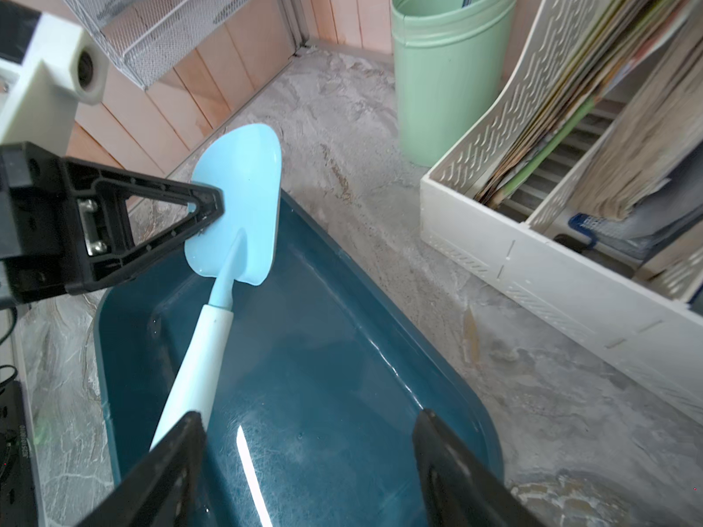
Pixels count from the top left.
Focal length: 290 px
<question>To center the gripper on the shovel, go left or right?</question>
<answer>Left</answer>
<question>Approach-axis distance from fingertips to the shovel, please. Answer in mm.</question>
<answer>~101 mm</answer>
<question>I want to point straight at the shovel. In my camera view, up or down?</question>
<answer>Up</answer>
